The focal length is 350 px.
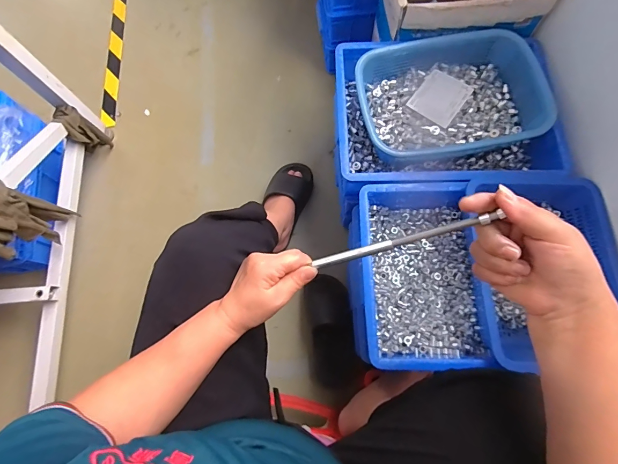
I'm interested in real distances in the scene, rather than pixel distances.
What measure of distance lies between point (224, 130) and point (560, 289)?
89.2 cm

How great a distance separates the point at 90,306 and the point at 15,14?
0.966 m

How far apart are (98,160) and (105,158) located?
20 millimetres

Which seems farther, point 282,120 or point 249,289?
point 282,120

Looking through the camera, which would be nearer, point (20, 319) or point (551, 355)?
point (551, 355)

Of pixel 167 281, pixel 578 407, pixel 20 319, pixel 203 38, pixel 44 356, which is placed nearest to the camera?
pixel 578 407

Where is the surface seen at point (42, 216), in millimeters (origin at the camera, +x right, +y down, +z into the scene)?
(-592, -35, 760)

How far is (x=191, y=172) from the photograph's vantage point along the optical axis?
1.108 meters

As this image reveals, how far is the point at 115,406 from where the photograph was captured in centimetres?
35.6

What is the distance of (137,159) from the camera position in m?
1.028

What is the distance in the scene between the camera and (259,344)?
1.706 ft

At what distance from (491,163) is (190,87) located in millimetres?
892

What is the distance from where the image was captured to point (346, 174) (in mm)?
621

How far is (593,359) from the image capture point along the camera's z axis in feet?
0.921

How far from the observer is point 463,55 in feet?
2.336

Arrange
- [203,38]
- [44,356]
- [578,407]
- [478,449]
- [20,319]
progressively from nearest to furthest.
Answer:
[578,407]
[478,449]
[44,356]
[20,319]
[203,38]

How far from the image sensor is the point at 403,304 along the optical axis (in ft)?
2.085

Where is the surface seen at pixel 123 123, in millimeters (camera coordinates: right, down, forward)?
(-559, -326, 1024)

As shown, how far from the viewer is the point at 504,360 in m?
0.517

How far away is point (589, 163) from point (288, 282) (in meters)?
0.627

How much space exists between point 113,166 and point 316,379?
32.40 inches

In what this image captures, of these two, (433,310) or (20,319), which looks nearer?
(433,310)

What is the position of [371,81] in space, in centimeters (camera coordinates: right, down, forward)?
(13.2, -31.9, 72.3)
